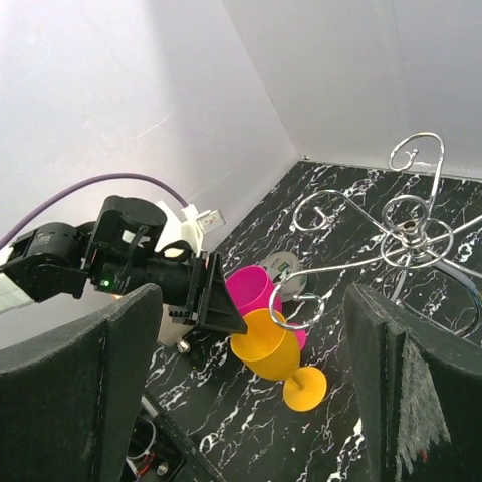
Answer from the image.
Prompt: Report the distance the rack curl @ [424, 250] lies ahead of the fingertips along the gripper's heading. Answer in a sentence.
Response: Along the gripper's pointing direction, the rack curl @ [424, 250] lies ahead of the fingertips by 0.107 meters.

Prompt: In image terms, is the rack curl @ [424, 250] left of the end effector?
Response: No

